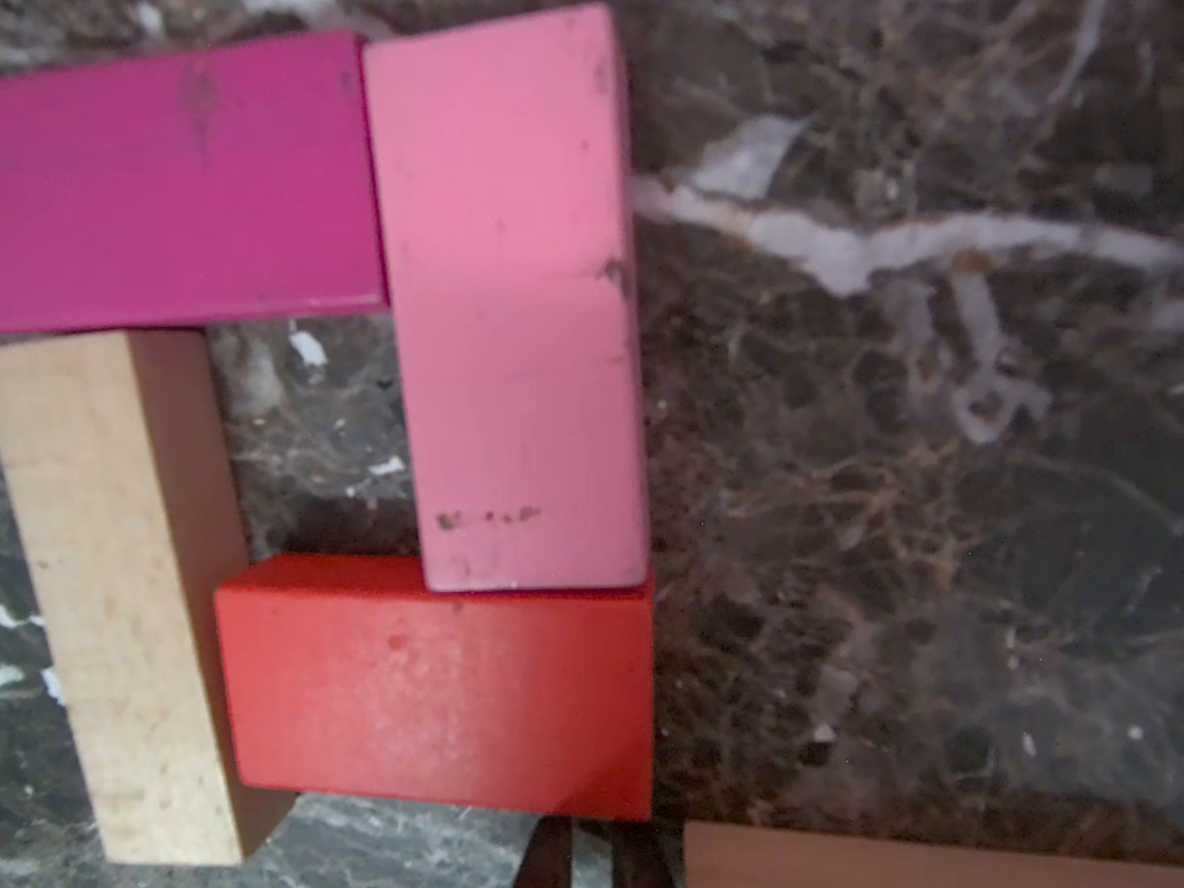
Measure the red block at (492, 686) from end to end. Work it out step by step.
Actual size ≈ 6.0 cm
Opposite edges: (223, 662), (652, 701)
Size in the image = √((652 − 223)² + (701 − 662)²) = 431 px
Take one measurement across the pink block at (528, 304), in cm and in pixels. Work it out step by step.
Actual size ≈ 2.9 cm
Opposite edges: (395, 319), (633, 293)
Size in the image = √((633 − 395)² + (319 − 293)²) = 239 px
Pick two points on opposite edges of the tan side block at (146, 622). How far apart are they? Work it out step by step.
Actual size ≈ 7.5 cm
Opposite edges: (87, 335), (197, 864)
Size in the image = √((197 − 87)² + (864 − 335)²) = 540 px
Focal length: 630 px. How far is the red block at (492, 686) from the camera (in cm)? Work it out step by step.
Distance = focal length × actual size / size in the image = 630 × 6.0 / 431 = 8.8 cm
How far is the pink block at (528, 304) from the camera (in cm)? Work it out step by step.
Distance = focal length × actual size / size in the image = 630 × 2.9 / 239 = 7.6 cm
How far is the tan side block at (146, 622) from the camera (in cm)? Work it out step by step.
Distance = focal length × actual size / size in the image = 630 × 7.5 / 540 = 8.8 cm
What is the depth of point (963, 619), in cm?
8.8
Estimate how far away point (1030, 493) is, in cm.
8.3
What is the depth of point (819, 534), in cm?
8.8
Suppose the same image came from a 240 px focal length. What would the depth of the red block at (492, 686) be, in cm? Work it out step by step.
Distance = focal length × actual size / size in the image = 240 × 6.0 / 431 = 3.3 cm
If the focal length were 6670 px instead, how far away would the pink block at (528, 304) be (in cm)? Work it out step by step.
Distance = focal length × actual size / size in the image = 6670 × 2.9 / 239 = 80.9 cm
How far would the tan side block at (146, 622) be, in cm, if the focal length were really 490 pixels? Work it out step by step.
Distance = focal length × actual size / size in the image = 490 × 7.5 / 540 = 6.8 cm
